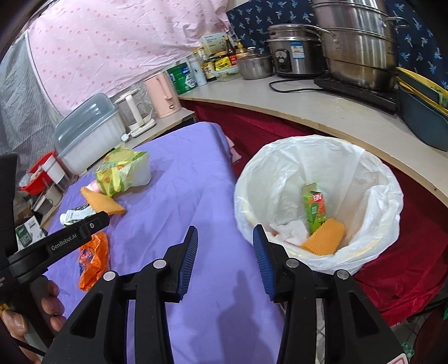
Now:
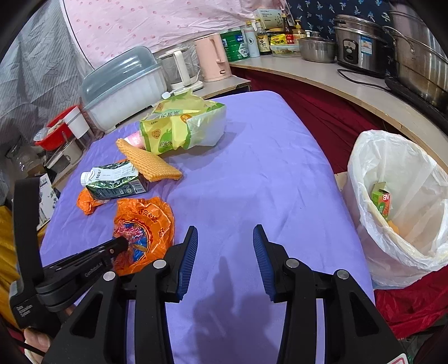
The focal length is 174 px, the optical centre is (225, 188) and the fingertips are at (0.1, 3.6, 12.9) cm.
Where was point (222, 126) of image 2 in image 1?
[148, 169]
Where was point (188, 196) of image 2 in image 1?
[127, 225]
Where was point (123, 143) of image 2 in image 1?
[85, 190]
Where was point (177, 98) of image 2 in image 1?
[117, 151]
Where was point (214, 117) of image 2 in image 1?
[138, 164]
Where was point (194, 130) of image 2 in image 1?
[124, 177]
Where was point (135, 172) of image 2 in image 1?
[94, 211]
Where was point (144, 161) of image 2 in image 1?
[97, 203]
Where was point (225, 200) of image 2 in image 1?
[148, 226]
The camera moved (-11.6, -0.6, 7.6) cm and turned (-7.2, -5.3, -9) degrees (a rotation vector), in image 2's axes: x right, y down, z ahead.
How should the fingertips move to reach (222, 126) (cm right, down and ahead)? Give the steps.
Match in image 1: (148, 169)
Lens distortion: too large to triangulate
Depth ≈ 27.6 cm
Right of the camera ≈ -0.4 cm
Down from the camera ≈ -10.2 cm
Offset = (right, down, depth) − fingertips = (-0.4, -10.2, 27.6) − (0.1, 3.6, 12.9) = (-0.5, -13.8, 14.7) cm
Between the fingers? no
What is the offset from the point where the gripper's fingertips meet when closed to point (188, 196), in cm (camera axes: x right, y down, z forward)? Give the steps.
Match in image 1: (127, 225)
Lens distortion: too large to triangulate
Depth ≈ 24.5 cm
Right of the camera = (x − centre x) × depth / focal length = (188 − 225) × 24.5 / 174 = -5.2 cm
Down from the camera = (y − centre y) × depth / focal length = (196 − 188) × 24.5 / 174 = 1.1 cm
Offset = (right, down, depth) − fingertips = (-5.2, 1.1, 24.5) − (0.1, 3.6, 12.9) = (-5.3, -2.5, 11.6) cm
Between the fingers? no
